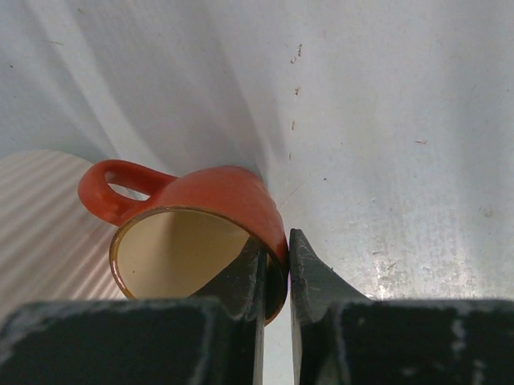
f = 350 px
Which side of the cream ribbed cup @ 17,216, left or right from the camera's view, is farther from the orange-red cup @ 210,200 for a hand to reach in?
left
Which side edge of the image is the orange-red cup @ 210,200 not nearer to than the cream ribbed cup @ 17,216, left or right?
left
